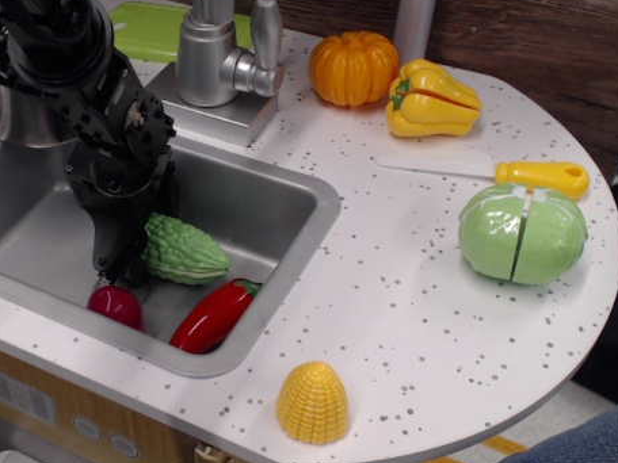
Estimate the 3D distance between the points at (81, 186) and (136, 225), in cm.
4.4
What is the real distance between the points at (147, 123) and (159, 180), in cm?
10.2
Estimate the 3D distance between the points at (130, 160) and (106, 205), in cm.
6.4
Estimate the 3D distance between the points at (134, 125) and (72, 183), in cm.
9.7
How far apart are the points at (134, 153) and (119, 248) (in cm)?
8.1
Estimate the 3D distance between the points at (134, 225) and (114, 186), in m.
0.044
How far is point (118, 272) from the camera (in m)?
0.548
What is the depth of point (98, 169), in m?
0.492
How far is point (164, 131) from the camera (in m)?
0.482
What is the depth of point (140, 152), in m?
0.454
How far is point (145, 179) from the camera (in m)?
0.498
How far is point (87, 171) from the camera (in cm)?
50.5
